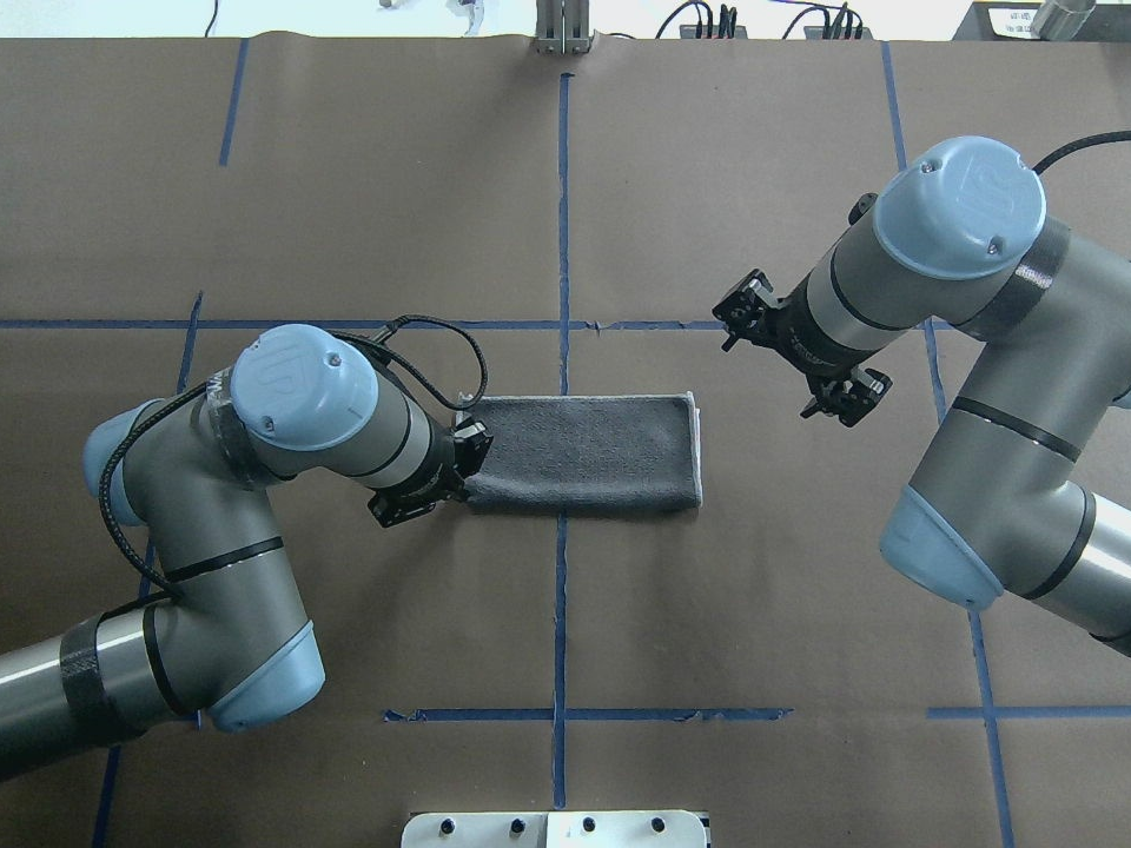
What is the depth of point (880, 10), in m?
1.203
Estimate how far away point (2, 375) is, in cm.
86.3
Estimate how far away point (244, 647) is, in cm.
51.9
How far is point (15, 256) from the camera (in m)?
0.925
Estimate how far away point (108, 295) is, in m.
0.901
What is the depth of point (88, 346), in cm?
88.5
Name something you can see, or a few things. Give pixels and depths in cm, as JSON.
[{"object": "aluminium frame post", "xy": [561, 26], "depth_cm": 99.2}]
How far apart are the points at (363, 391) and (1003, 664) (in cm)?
64.1
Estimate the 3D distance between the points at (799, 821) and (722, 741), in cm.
9.3
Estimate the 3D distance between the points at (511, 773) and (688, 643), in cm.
19.9
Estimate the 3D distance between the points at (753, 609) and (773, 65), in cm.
67.3
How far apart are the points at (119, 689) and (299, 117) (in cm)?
72.4
